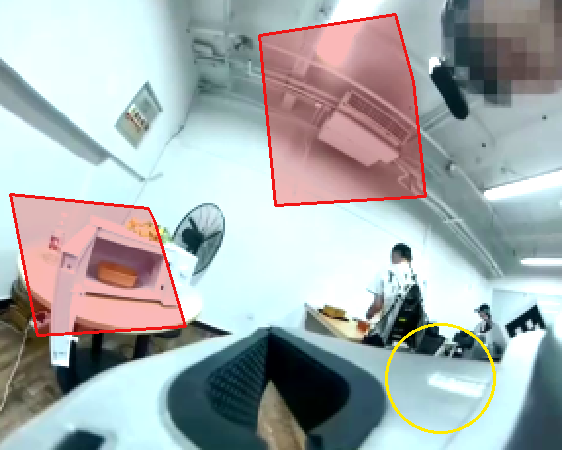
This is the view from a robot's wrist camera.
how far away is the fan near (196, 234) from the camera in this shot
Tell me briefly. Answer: I'd estimate 158 cm.
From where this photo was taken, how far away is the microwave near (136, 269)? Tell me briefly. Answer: Around 63 cm.
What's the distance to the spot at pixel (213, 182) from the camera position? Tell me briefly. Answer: That's 205 cm.
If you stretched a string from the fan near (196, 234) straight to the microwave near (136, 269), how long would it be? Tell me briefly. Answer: About 96 cm.
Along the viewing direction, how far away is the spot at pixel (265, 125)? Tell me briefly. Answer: Roughly 229 cm.
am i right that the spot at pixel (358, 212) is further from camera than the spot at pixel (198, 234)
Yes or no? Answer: Yes.
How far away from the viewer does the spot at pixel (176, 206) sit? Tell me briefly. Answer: About 189 cm.
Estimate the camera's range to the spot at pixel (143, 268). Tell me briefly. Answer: 66 cm, roughly.
